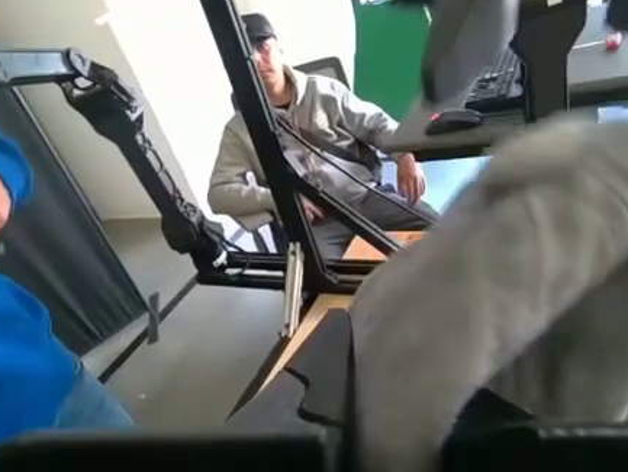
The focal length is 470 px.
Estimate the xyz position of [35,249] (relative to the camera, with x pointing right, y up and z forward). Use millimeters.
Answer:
(-1258, -60, 2092)

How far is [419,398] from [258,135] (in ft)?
2.125

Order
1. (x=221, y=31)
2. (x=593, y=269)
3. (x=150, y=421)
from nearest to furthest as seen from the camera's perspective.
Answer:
1. (x=593, y=269)
2. (x=221, y=31)
3. (x=150, y=421)

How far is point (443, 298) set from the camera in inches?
2.87

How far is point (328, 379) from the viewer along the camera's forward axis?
69 millimetres

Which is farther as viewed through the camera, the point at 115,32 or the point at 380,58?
the point at 380,58

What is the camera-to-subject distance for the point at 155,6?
2539 mm

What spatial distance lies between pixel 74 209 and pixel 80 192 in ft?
0.283

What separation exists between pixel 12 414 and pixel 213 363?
1.481 m

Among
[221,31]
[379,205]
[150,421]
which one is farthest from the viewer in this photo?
[150,421]

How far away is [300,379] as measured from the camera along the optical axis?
2.72 inches

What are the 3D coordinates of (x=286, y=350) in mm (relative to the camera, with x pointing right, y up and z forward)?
(-43, -178, 725)

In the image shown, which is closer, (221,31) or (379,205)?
(221,31)

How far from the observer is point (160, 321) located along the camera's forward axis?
2490 millimetres

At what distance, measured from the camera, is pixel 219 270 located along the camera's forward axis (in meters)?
0.944

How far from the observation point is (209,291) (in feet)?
8.548

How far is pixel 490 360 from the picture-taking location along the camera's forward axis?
0.068 m

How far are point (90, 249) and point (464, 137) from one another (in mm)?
1857

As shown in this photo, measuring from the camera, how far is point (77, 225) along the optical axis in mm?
2196

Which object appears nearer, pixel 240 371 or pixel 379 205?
pixel 379 205

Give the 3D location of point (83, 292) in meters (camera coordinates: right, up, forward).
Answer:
(-1.138, -0.280, 2.286)

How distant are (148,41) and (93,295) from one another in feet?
4.726

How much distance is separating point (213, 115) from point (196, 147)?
257mm
